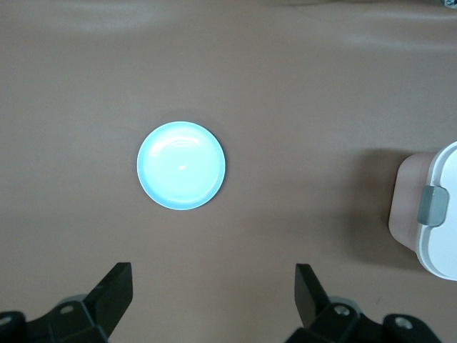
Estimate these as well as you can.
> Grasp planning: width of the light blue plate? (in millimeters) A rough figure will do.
184
